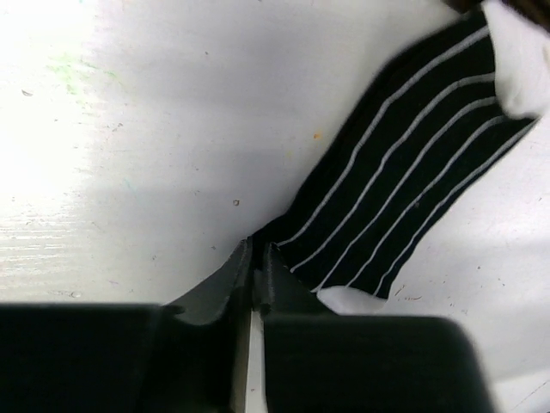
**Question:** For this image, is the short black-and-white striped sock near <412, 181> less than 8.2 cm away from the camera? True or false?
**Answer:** False.

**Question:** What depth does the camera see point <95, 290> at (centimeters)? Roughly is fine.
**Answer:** Approximately 14 cm.

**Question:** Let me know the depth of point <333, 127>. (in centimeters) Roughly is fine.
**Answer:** Approximately 14 cm.

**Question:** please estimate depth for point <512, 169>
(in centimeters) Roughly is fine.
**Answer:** Approximately 19 cm.

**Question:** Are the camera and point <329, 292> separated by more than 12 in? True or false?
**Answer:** False.

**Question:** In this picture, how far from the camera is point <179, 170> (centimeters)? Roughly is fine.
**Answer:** Approximately 13 cm.

